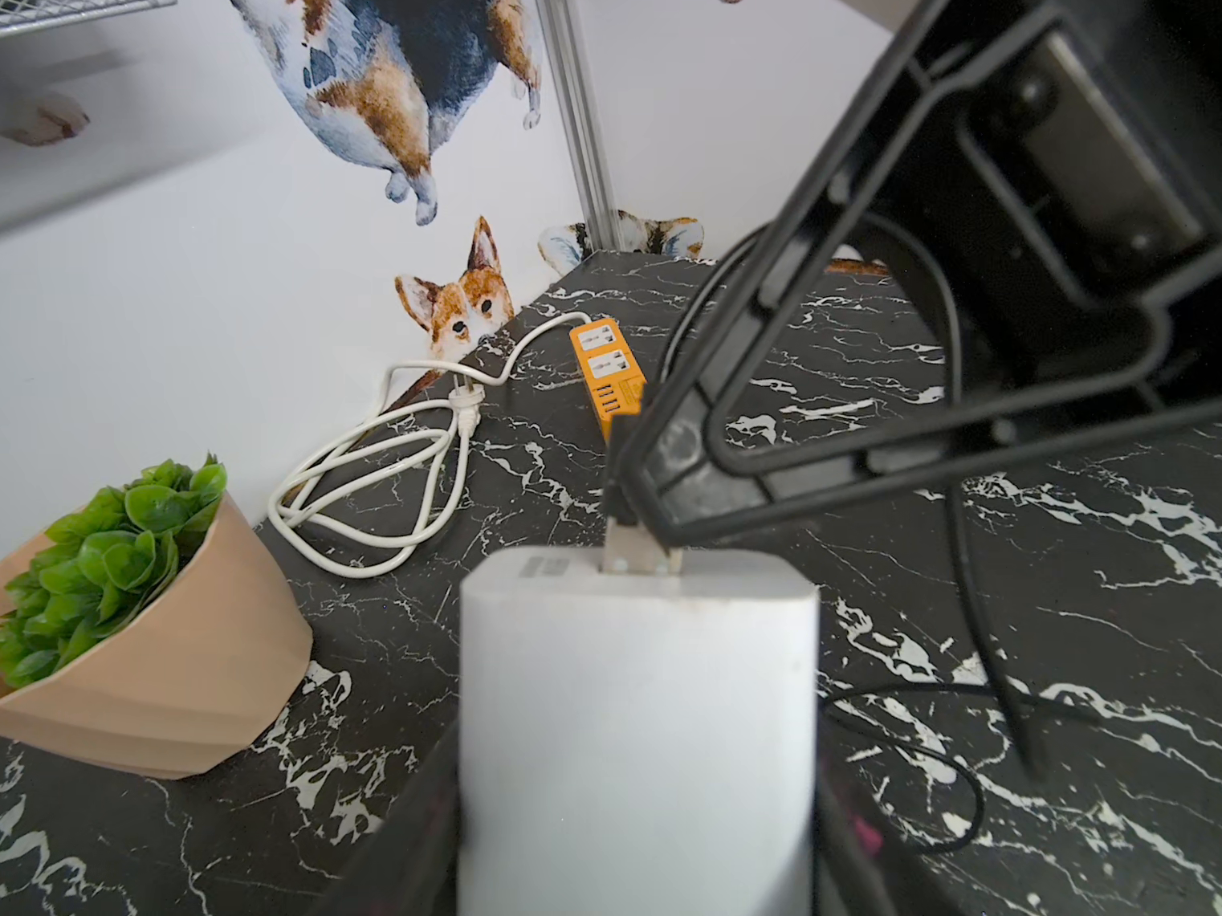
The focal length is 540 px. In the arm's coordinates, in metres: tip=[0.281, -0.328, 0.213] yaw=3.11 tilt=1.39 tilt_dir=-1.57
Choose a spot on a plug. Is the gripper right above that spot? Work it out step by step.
Plug: at (629, 547)
Spot straight below the gripper: (637, 735)
Gap right in the image ≈ 0.006 m
Gap up in the image ≈ 0.007 m
Image right, in the arm's axes = (cos(yaw), sin(yaw)) = (cos(3.11), sin(3.11)) = (-1.000, 0.032)
Image up, in the arm's axes = (-sin(yaw), cos(yaw)) = (-0.032, -1.000)
Move = gap right × image right + gap up × image up = 0.006 × (-1.000, 0.032) + 0.007 × (-0.032, -1.000) = (-0.006, -0.007) m
Goal = tip + move = (0.281, -0.328) + (-0.006, -0.007) = (0.275, -0.335) m
Distance to move = √((-0.006)² + (-0.007)²) = 0.009 m
Lined up (within 0.02 m)? 0.009 < 0.02, so yes
